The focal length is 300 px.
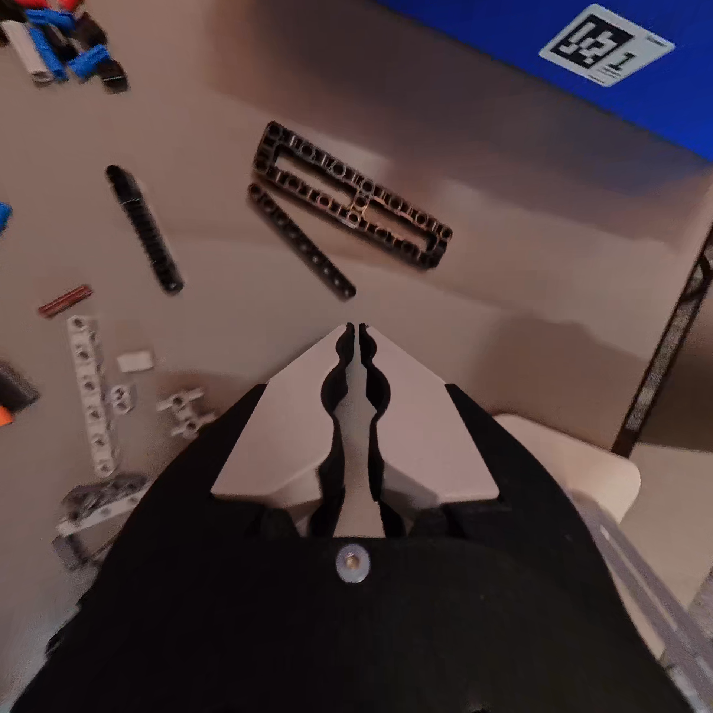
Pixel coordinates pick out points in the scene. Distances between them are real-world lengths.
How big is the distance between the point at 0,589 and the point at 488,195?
0.365 meters

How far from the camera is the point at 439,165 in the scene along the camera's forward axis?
158 mm

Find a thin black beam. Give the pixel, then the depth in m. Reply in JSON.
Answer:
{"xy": [300, 241], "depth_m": 0.152}

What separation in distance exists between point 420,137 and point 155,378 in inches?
7.46

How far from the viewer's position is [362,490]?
0.204m

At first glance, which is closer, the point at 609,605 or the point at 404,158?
the point at 609,605

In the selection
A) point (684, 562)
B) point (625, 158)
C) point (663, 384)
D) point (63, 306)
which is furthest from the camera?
point (684, 562)

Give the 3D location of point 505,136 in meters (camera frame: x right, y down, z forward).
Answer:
(0.079, -0.118, 0.160)

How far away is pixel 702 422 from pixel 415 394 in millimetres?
300

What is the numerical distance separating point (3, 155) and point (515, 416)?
11.75 inches

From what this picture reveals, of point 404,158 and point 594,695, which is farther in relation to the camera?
point 404,158

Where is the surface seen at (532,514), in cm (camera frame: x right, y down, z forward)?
(3.6, 3.2, 6.1)

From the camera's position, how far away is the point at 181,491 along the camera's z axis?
64 millimetres

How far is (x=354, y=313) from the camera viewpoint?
17.2 centimetres

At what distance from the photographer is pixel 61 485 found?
0.169m

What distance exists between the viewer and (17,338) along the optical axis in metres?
0.147

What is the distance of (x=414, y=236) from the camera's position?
16.6 cm

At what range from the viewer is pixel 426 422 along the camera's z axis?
0.081 m
